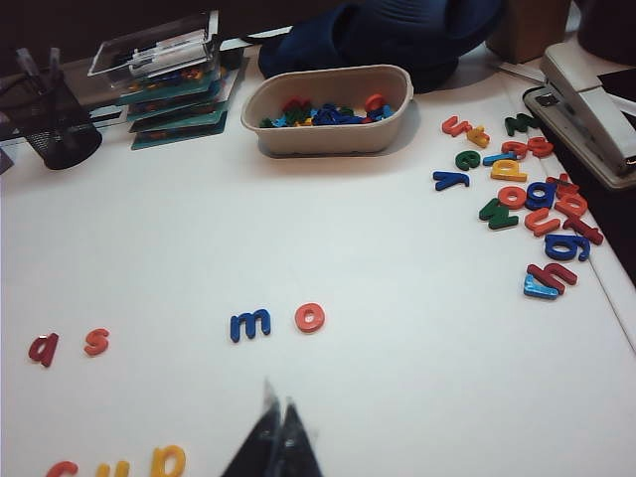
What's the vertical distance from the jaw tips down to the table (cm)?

22.2 centimetres

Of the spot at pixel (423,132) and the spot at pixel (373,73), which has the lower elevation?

the spot at pixel (423,132)

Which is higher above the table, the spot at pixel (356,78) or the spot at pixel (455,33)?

the spot at pixel (455,33)

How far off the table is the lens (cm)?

31.4 centimetres

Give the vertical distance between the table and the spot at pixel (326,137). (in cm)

3.1 centimetres

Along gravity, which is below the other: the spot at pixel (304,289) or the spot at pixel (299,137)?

the spot at pixel (304,289)

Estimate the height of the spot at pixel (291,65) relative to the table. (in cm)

3.5 centimetres

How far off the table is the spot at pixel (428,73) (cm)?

2.4 centimetres

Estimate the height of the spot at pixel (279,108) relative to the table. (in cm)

1.8 centimetres

